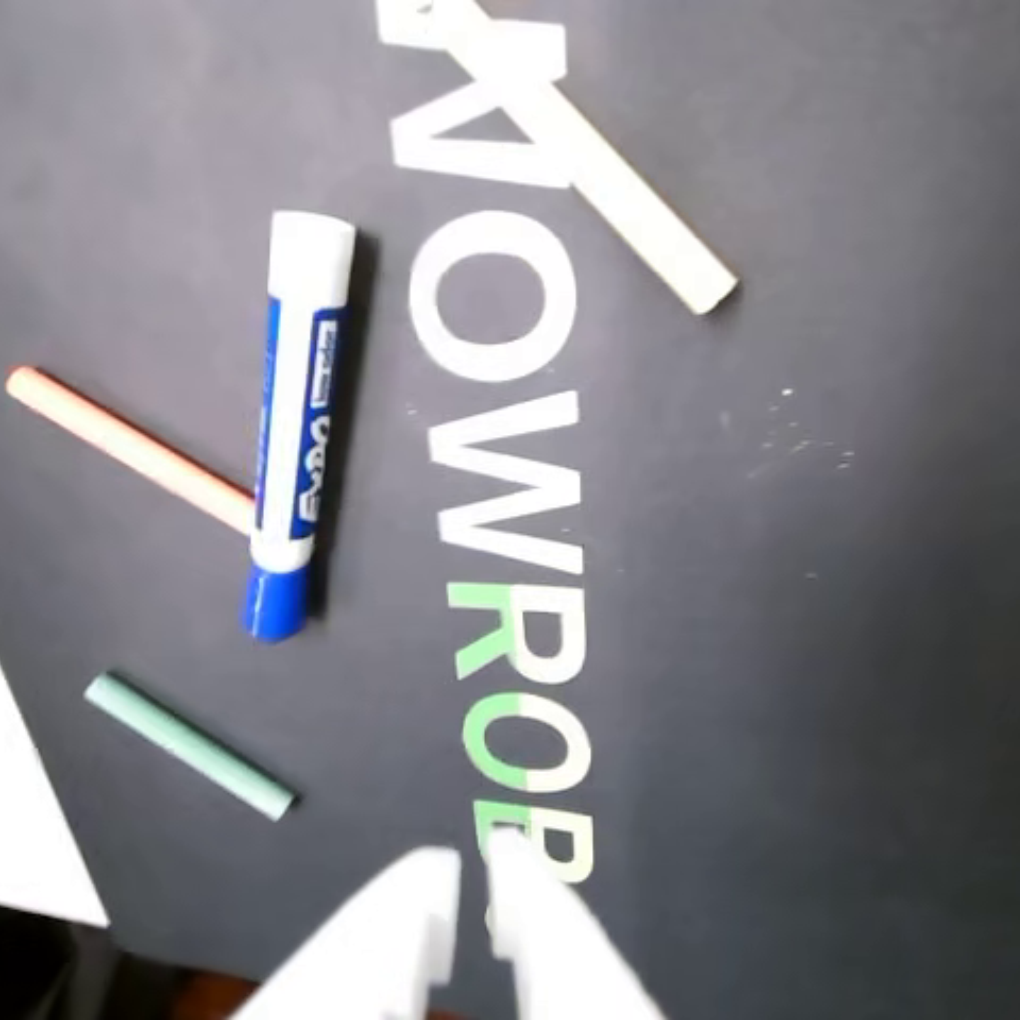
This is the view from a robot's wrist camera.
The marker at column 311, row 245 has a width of 1.7 centimetres.
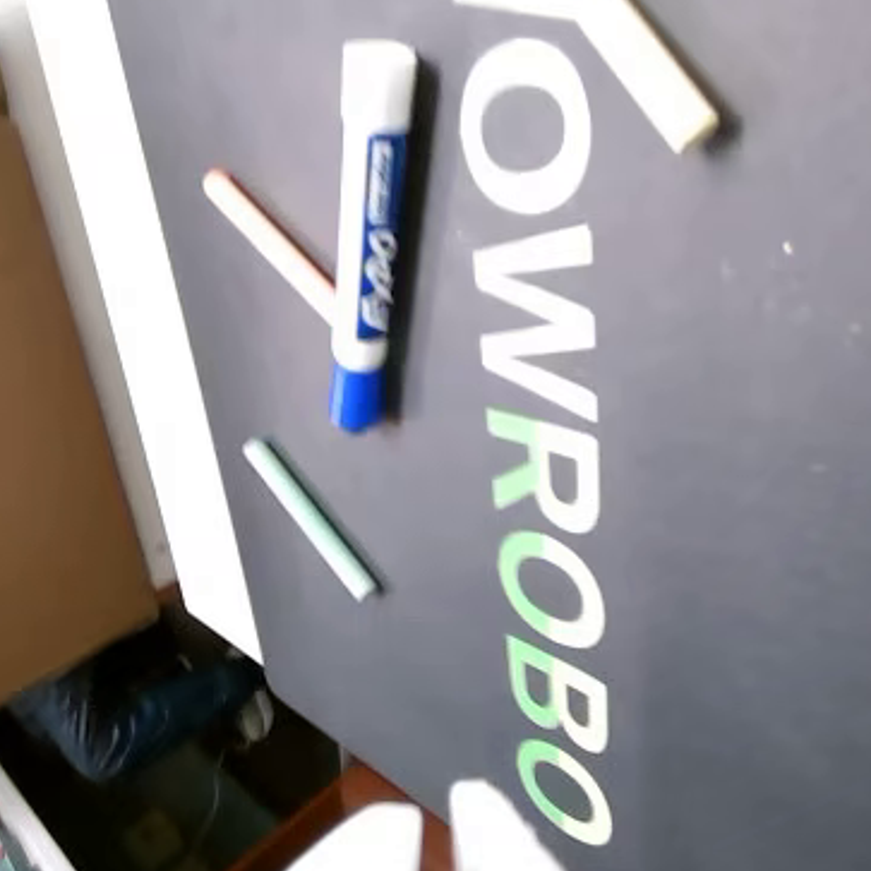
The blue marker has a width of 1.7 centimetres.
